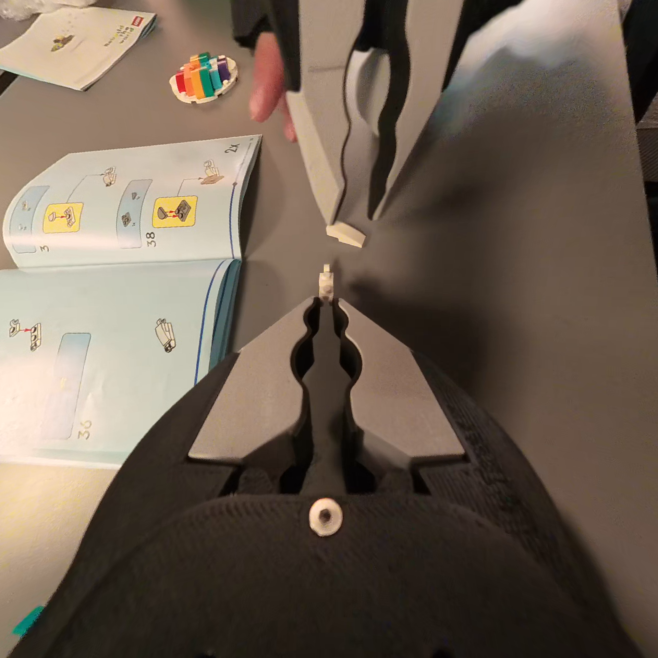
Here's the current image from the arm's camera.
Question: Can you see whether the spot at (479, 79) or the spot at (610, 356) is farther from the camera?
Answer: the spot at (479, 79)

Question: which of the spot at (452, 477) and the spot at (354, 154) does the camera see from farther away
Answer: the spot at (354, 154)

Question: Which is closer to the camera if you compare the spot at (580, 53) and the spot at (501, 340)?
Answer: the spot at (501, 340)

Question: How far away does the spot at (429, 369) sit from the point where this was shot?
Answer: roughly 0.089 m

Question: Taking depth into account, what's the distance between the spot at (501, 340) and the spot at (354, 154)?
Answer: roughly 0.166 m

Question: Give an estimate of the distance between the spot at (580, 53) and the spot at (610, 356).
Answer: roughly 0.247 m

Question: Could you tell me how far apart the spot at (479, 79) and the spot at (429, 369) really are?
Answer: roughly 0.262 m

